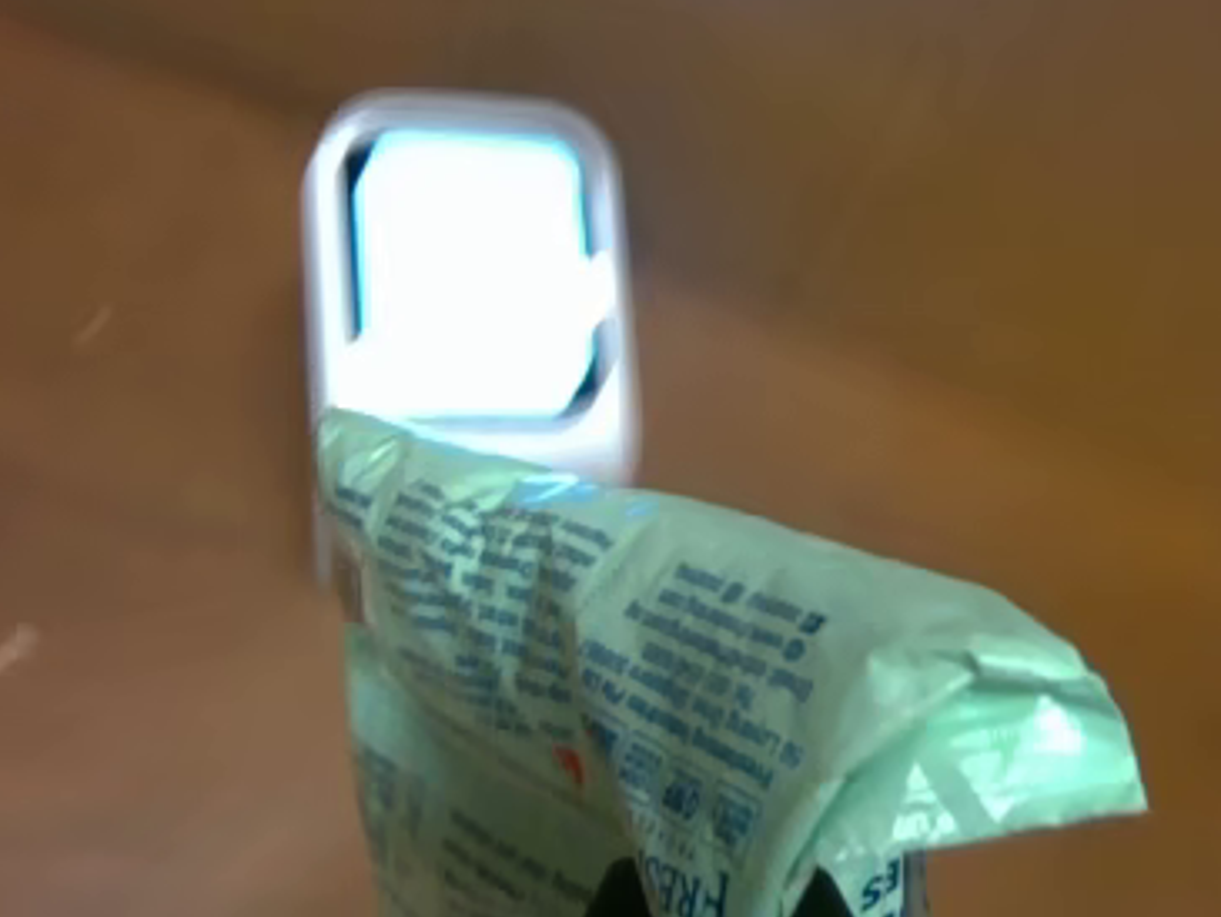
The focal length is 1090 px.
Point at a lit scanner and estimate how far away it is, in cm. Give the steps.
Location: (473, 279)
Endpoints: (305, 293), (626, 284)
Size in pixels = sqrt((626 - 305)**2 + (293 - 284)**2) = 321 px
True size ~ 9.3 cm
Depth = focal length * true size / size in pixels = 1090 * 9.3 / 321 = 31.6 cm
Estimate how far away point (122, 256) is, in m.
0.367
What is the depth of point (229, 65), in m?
0.393
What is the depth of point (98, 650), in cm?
31.2
